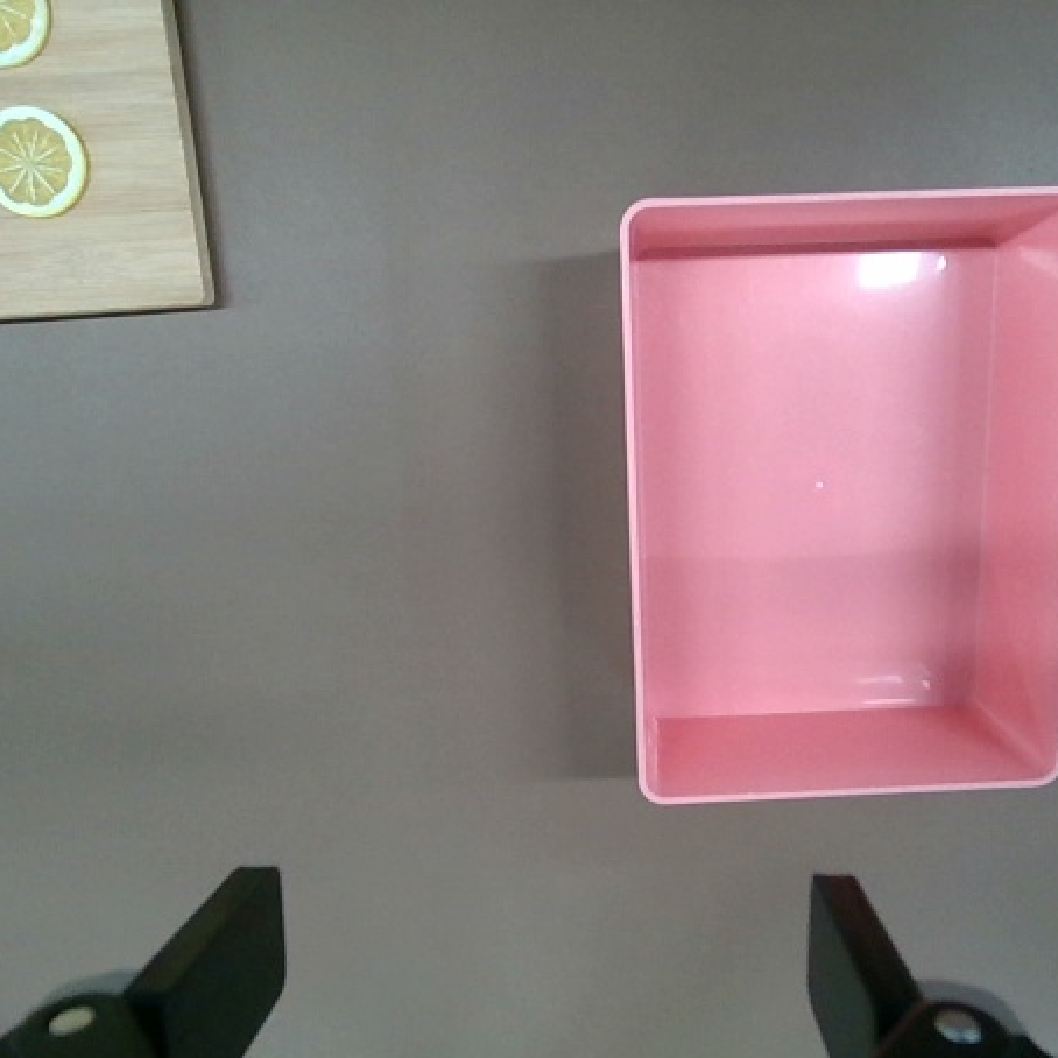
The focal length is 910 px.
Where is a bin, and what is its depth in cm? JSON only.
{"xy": [858, 770], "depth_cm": 52.7}
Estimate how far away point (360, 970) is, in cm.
63.7
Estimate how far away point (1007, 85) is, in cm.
52.3
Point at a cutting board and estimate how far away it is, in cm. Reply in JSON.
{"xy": [94, 208], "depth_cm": 51.5}
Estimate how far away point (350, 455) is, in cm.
56.1
